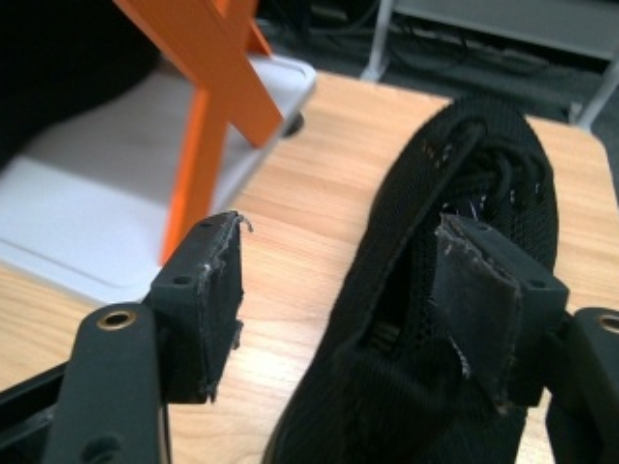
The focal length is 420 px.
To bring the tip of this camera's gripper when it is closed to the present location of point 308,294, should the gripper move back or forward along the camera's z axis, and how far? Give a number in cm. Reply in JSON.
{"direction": "forward", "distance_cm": 11.4}

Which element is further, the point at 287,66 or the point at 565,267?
the point at 287,66

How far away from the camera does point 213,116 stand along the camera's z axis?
208 mm

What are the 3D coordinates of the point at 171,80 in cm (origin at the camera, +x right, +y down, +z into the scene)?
(-11.2, -12.3, 33.7)

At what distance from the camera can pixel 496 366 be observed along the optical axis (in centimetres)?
7.8

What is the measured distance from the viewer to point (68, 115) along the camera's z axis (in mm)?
296

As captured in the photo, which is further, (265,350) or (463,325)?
(265,350)

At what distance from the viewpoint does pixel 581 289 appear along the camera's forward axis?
23.9cm

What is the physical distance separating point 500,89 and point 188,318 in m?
1.824

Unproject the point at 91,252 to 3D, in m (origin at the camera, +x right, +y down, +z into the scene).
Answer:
(-0.117, 0.011, 0.224)

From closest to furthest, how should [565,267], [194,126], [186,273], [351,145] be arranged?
1. [186,273]
2. [194,126]
3. [565,267]
4. [351,145]

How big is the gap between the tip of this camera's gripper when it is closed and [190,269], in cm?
4.5

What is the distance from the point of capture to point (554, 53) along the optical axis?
1726mm

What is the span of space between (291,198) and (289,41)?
1.696 meters

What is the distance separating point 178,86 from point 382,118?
0.164m

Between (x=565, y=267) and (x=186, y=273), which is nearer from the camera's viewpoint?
(x=186, y=273)

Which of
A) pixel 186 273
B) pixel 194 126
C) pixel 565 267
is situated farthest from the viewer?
pixel 565 267

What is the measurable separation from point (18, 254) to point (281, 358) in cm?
15.1

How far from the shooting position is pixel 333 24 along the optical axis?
5.928ft

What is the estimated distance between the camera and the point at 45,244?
22.7cm

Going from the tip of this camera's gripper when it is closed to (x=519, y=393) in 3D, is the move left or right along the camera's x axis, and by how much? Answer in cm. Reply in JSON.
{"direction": "right", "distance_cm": 3.1}

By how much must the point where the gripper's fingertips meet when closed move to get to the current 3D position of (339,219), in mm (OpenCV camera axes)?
(11, -14, 151)

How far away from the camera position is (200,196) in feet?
0.722

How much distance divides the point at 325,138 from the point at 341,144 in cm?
1.3

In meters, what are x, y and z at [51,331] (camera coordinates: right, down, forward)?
(-0.127, 0.049, 0.204)

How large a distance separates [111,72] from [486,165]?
268 millimetres

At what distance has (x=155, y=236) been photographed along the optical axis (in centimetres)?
23.2
